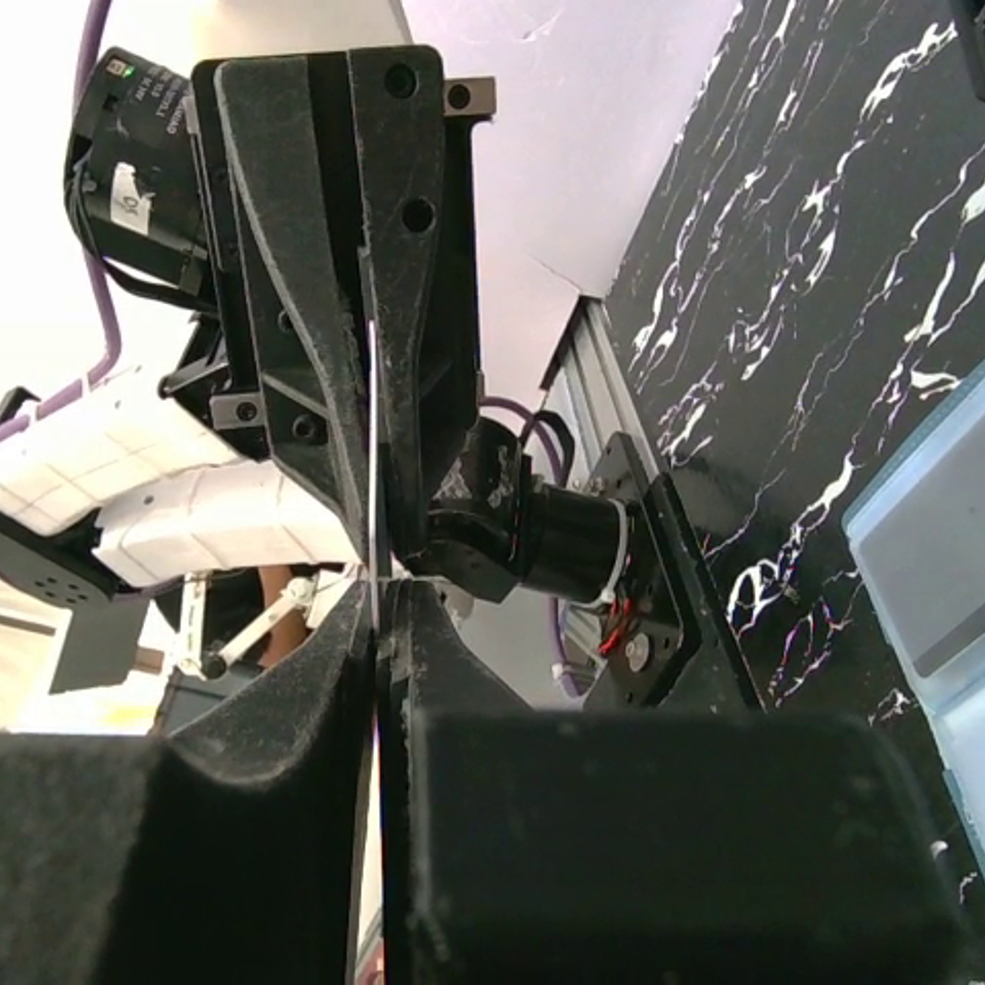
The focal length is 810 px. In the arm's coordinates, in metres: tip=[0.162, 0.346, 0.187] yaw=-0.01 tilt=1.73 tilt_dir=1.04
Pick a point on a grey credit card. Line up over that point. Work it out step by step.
Grey credit card: at (981, 550)
Where the gripper would land: right of the image
Offset right in the image ≈ 0.032 m, ignoring height (the point only appears left of the landing spot because of the viewpoint)
Offset up in the image ≈ 0.060 m
Image right, in the arm's axes = (cos(yaw), sin(yaw)) = (cos(-0.01), sin(-0.01)) = (1.000, -0.010)
Image up, in the arm's axes = (-sin(yaw), cos(yaw)) = (0.010, 1.000)
Move = offset right × image right + offset up × image up = 0.032 × (1.000, -0.010) + 0.060 × (0.010, 1.000) = (0.033, 0.060) m
Goal = tip + move = (0.162, 0.346) + (0.033, 0.060) = (0.195, 0.406) m
Distance to move = √(0.033² + 0.060²) = 0.068 m
Lined up already (within 0.02 m)? 0.068 ≥ 0.02, so no
